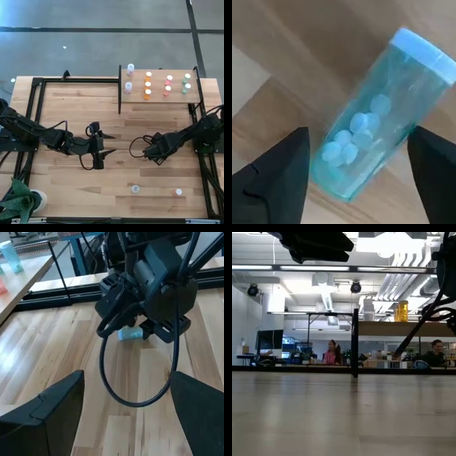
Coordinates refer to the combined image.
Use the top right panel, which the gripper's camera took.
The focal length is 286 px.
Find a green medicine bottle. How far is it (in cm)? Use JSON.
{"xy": [388, 114], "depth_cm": 9.6}
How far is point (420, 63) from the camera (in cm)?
9.0
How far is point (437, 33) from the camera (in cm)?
10.9
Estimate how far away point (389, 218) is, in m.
0.135
